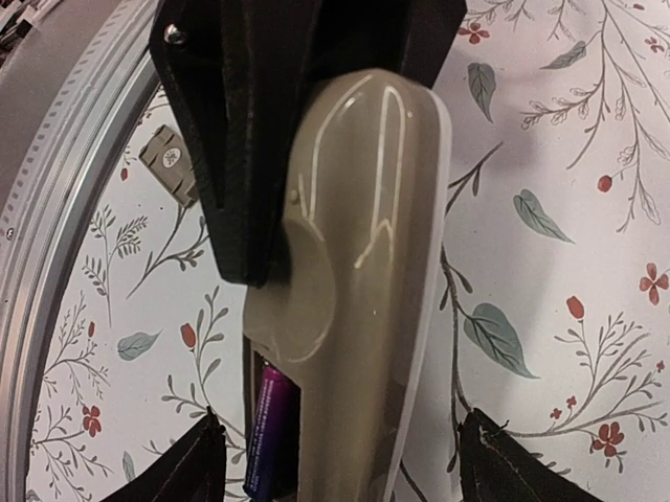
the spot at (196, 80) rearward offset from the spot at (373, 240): 2.4 cm
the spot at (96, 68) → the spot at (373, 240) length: 30.0 cm
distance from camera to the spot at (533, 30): 13.1 cm
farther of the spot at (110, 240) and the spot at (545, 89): The spot at (110, 240)
